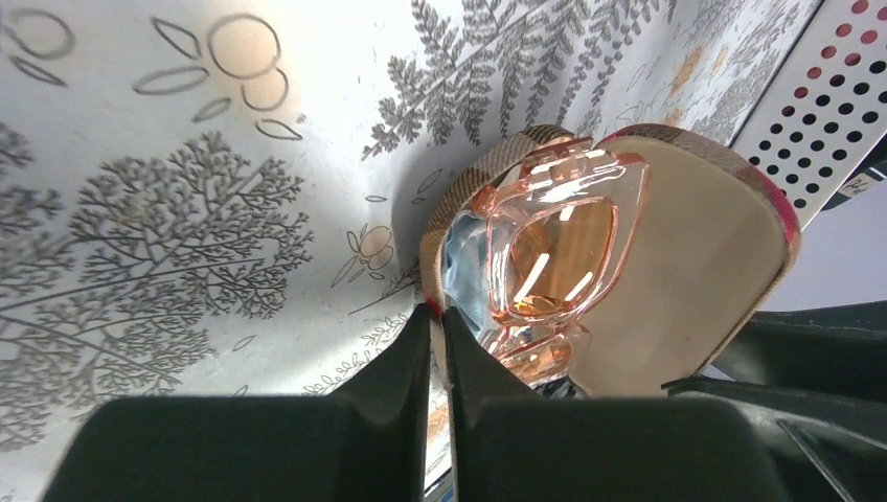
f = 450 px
In this image, the white perforated basket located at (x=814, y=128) sits on the gripper's right.
The along-axis distance from the fingertips to the white perforated basket works out to 22 centimeters.
